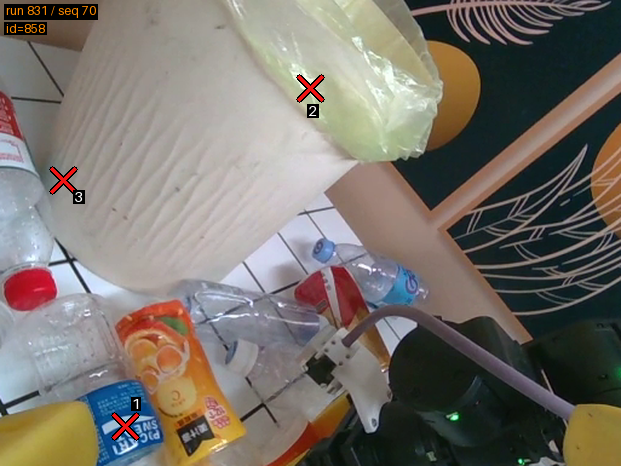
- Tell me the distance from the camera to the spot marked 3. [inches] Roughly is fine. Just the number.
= 16
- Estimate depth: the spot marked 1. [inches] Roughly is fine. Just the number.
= 12
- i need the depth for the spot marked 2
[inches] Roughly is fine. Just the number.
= 12
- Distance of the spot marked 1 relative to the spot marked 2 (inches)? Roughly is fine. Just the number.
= 10
